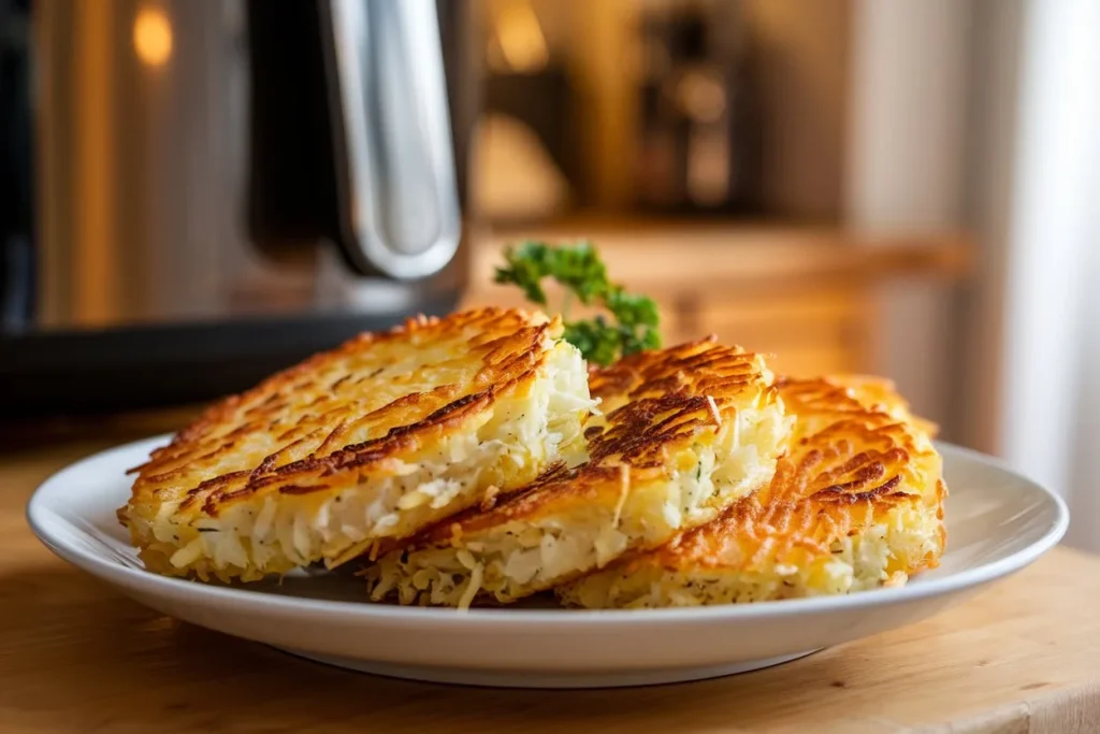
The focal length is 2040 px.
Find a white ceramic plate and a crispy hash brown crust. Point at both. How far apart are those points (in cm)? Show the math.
White ceramic plate: at (551, 637), depth ≈ 37.6 cm
Crispy hash brown crust: at (333, 427), depth ≈ 45.9 cm
Offset across the image ≈ 6.1 cm
Depth offset = 45.9 − 37.6 = 8.3 cm
Straight-line distance = √(offset across the image² + depth offset²) = √(6.1² + 8.3²) = 10.3 cm
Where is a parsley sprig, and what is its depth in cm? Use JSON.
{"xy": [589, 292], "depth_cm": 56.8}
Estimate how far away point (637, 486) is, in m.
0.397
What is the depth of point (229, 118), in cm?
64.4
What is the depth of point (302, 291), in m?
0.669
